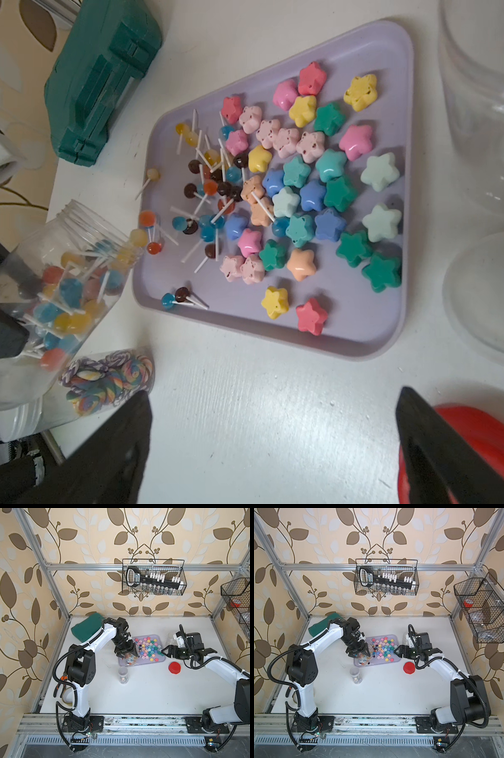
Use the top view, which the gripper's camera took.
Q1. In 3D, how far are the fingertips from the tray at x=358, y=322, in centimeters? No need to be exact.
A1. about 12 centimeters

